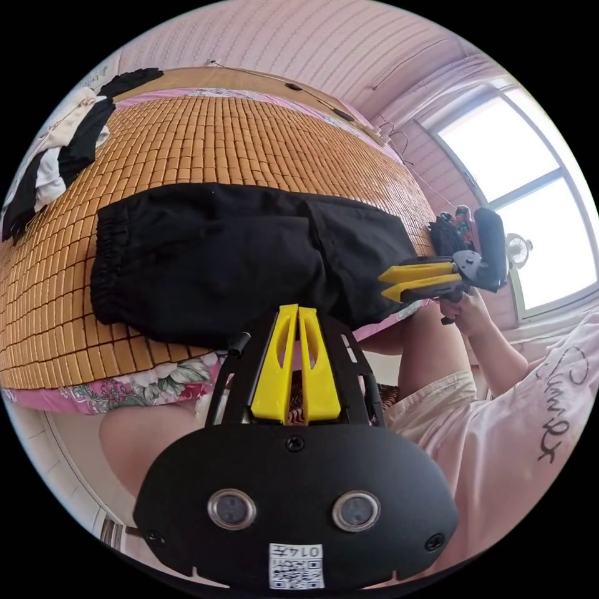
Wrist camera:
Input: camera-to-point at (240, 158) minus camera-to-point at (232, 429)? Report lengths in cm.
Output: 21
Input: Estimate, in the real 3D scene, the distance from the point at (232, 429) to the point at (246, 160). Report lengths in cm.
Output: 41
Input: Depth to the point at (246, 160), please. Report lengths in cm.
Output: 27
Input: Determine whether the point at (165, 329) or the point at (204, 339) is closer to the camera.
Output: point at (165, 329)
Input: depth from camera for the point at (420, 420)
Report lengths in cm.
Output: 22
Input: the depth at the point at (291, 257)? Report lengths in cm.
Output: 22
